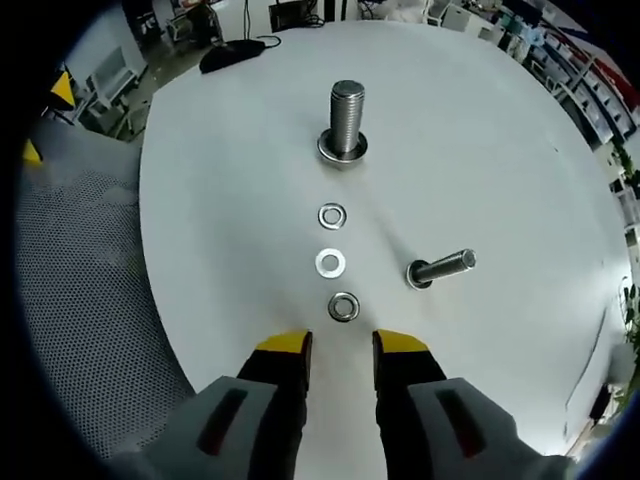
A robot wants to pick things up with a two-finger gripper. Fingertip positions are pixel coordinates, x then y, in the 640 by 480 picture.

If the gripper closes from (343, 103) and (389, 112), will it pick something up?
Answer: No

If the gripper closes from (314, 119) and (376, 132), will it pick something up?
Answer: Yes

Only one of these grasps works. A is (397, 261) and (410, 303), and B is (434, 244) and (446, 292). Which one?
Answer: B

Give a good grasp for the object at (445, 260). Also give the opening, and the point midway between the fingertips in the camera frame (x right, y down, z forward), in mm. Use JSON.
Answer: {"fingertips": [[432, 249], [445, 288]], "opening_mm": 22, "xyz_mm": [57, 15, 102]}

